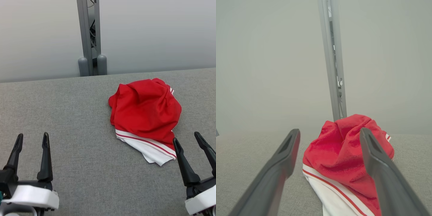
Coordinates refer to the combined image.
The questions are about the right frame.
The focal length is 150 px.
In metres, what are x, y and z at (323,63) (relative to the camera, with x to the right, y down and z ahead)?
(0.000, -0.206, 0.692)

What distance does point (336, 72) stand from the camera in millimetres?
700

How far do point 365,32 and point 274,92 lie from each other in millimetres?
550

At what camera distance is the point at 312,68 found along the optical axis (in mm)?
719

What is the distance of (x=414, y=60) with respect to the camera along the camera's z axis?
0.566m

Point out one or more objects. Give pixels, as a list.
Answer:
- garment (337, 152)

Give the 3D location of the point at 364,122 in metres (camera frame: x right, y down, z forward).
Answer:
(0.072, 0.027, 0.264)

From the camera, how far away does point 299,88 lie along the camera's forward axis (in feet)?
2.552

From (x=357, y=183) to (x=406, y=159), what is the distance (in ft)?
0.533

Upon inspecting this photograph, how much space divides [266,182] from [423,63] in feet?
2.209

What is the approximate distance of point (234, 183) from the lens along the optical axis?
311 millimetres

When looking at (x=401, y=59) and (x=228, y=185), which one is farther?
(x=401, y=59)

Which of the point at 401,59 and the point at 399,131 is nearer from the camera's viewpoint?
the point at 401,59

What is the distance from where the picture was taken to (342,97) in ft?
2.392

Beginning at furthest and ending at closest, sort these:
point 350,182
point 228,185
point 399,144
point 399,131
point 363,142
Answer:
point 399,131
point 399,144
point 228,185
point 350,182
point 363,142

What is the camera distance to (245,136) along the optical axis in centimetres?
54.9

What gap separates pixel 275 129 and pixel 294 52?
486 millimetres

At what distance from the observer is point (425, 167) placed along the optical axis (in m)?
0.286
